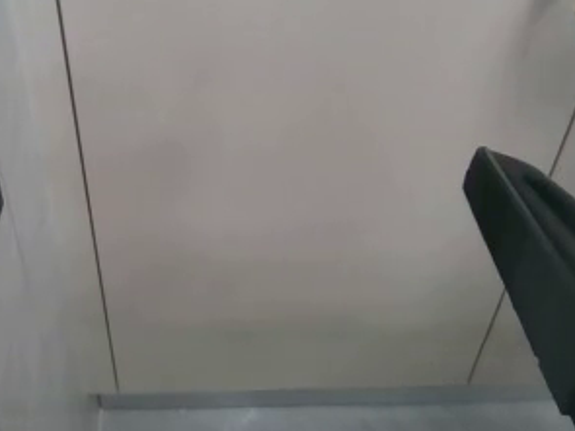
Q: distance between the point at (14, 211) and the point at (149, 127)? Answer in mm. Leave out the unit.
108
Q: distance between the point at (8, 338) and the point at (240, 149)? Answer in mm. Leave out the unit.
207
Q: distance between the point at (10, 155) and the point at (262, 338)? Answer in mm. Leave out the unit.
324
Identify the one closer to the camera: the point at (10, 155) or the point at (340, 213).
point at (10, 155)
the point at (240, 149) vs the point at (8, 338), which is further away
point at (240, 149)
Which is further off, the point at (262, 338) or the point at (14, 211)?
point at (262, 338)
